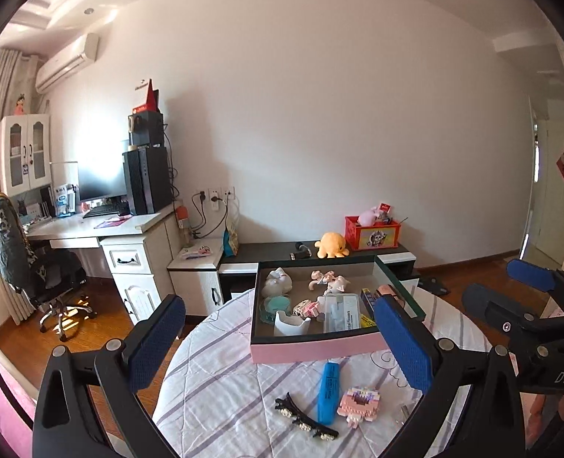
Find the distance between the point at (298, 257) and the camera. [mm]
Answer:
Somewhere near 1278 mm.
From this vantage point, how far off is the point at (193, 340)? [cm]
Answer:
It's 34.4 cm away.
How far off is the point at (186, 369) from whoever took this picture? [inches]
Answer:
Depth: 11.1 in.
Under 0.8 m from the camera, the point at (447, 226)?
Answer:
No.
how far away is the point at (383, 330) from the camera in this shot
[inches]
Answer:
That's 3.8 in.
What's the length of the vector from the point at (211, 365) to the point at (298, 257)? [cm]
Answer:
Approximately 100.7 cm.
